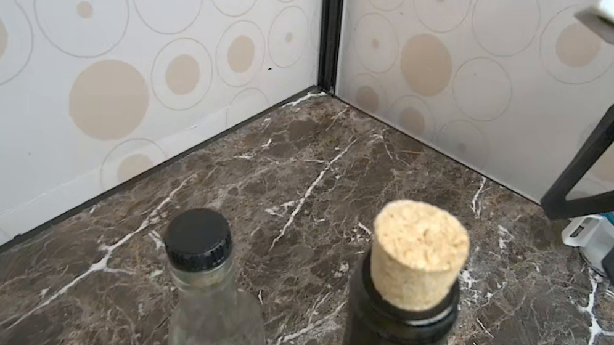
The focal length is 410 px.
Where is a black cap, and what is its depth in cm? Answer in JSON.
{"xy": [199, 241], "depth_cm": 18.5}
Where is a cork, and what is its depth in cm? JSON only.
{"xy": [420, 255], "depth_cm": 9.1}
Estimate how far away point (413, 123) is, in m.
0.825
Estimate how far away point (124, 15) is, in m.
0.521
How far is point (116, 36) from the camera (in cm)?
52.5
